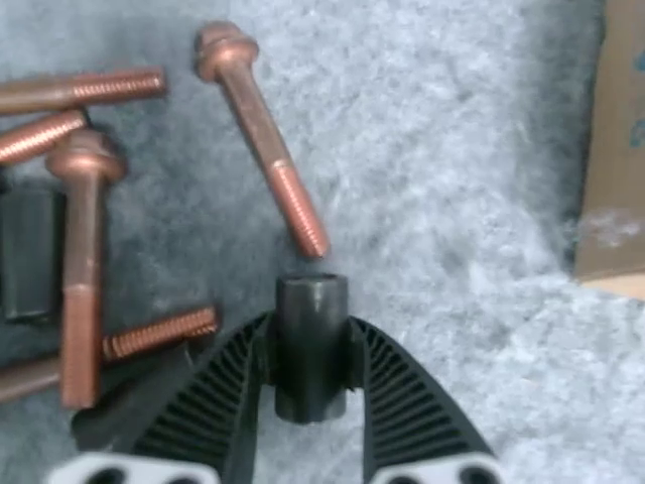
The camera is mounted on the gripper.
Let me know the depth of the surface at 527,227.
14.3cm
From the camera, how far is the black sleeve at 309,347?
11.0cm
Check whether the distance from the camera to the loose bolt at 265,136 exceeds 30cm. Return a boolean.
False
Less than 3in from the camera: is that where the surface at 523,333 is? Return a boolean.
False
